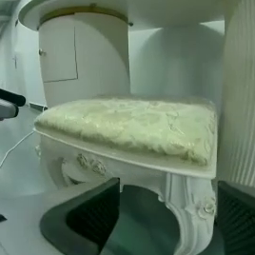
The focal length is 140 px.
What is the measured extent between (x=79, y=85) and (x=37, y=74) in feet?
6.266

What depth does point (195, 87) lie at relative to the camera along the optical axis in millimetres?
653

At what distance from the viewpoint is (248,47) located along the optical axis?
7.41 inches

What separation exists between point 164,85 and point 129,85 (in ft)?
0.777

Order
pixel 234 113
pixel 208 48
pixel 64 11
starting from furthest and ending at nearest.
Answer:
pixel 208 48
pixel 64 11
pixel 234 113

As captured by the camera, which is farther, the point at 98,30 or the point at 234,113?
the point at 98,30

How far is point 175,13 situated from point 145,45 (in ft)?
1.068

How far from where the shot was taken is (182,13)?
0.433 m

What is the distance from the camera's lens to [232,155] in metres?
0.296

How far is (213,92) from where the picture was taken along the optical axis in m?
0.601

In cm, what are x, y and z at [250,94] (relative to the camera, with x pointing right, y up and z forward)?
(24.1, 6.4, 21.3)

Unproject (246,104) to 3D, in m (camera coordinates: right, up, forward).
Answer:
(0.243, 0.046, 0.230)

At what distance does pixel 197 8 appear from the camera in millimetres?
372

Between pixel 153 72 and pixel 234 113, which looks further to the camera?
pixel 153 72

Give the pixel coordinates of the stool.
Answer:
(132, 130)

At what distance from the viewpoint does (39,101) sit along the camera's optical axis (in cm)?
212.2

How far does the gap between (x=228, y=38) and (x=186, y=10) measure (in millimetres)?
278

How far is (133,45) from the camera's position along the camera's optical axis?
0.805m
